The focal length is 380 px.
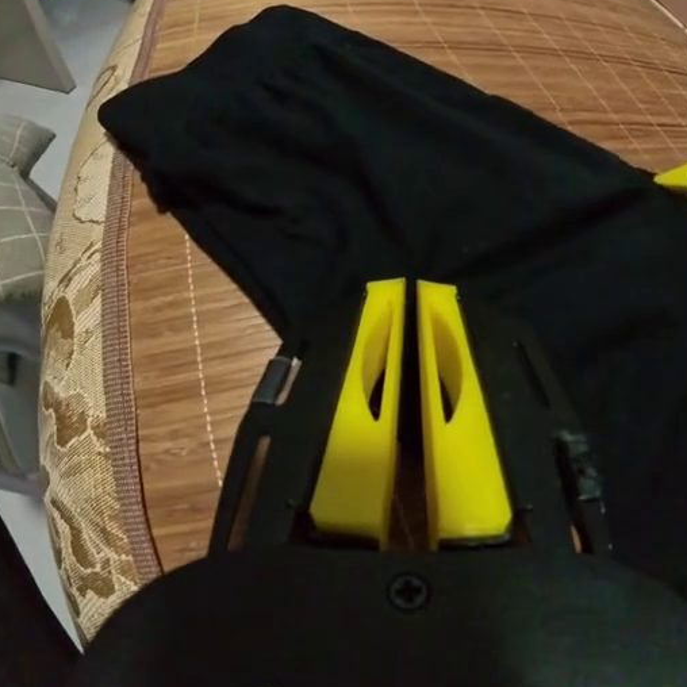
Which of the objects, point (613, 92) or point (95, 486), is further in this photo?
point (613, 92)

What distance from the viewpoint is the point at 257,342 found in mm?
213

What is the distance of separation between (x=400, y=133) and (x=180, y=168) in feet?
0.511

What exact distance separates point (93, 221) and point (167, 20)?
276mm

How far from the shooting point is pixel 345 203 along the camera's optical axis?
229mm

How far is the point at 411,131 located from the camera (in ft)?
0.799

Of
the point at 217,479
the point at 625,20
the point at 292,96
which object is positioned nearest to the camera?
the point at 217,479

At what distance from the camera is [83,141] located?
0.279m

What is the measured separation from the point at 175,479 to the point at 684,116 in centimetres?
64.4

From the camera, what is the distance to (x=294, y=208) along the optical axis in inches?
8.97

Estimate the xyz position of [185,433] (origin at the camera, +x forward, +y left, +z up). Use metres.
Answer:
(0.197, 0.085, -0.049)

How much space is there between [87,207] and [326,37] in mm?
248

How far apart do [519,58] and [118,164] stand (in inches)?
16.13

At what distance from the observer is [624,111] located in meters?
0.295

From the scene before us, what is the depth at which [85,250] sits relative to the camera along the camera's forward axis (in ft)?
0.766

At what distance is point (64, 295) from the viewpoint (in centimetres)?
23.1

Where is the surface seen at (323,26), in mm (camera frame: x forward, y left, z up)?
(278, 30, 289)

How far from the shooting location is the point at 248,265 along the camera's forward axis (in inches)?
8.61

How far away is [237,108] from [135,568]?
30.4 centimetres

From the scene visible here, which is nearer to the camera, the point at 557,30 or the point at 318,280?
the point at 318,280

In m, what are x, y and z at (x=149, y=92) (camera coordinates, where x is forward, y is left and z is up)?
(0.251, 0.168, 0.195)

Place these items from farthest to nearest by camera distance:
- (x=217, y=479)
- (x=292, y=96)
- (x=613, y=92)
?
(x=613, y=92) > (x=292, y=96) > (x=217, y=479)

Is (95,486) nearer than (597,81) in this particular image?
Yes
